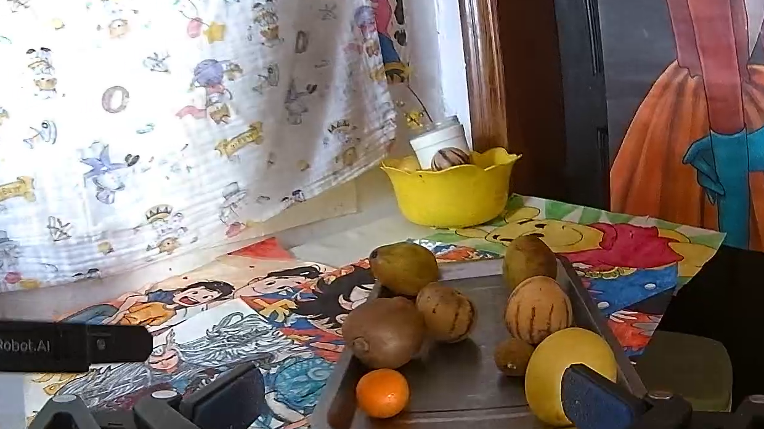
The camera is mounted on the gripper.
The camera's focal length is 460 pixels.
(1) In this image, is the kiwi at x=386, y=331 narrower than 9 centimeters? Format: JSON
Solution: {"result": true}
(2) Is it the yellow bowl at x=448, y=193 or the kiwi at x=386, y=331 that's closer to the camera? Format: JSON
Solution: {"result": "kiwi"}
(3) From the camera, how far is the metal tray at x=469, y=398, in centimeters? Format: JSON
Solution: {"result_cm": 29.1}
